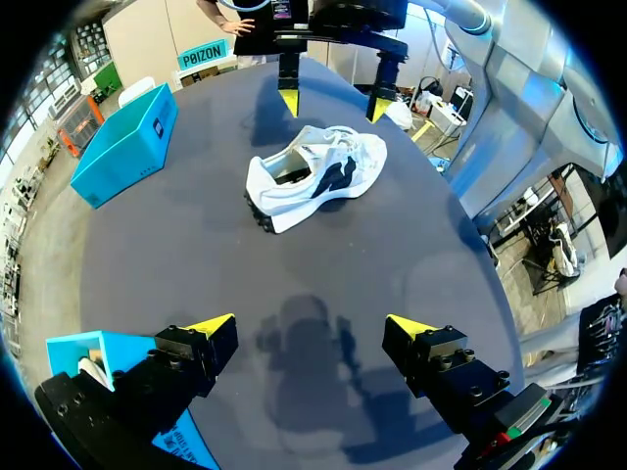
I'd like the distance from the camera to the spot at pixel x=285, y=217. Looks like 317 millimetres.
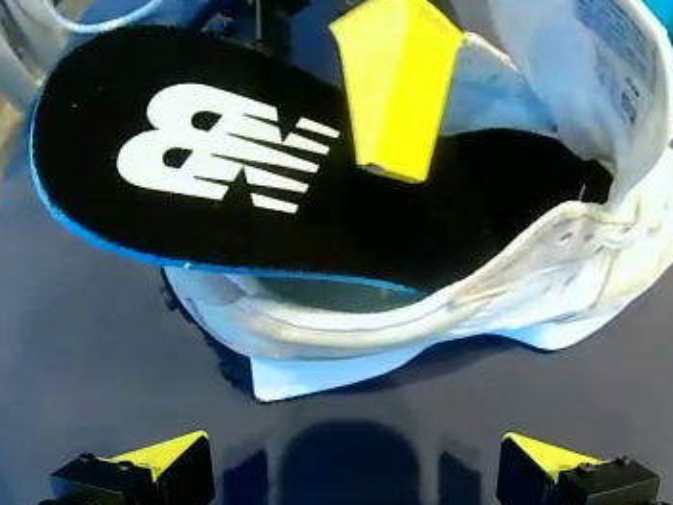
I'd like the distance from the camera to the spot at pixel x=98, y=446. Looks like 178 millimetres.
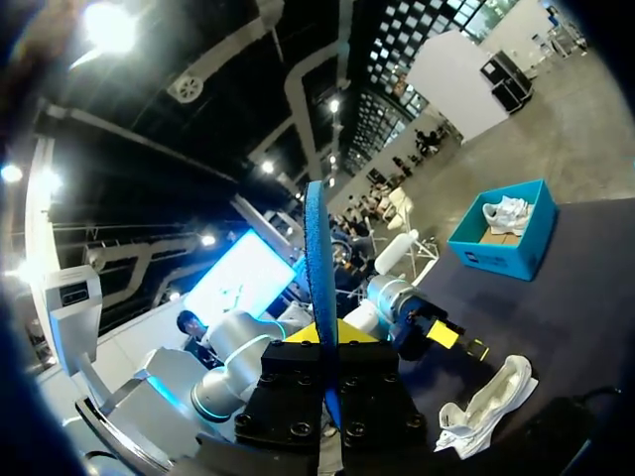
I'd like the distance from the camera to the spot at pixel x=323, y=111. Looks like 5970 millimetres.
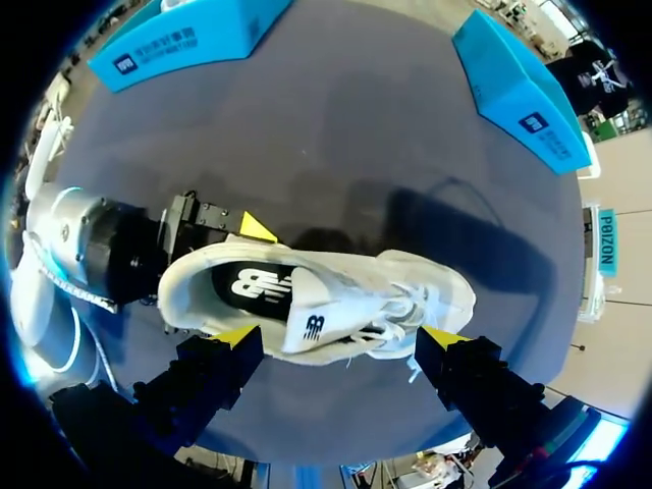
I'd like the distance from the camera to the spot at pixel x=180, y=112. Looks like 193 millimetres.
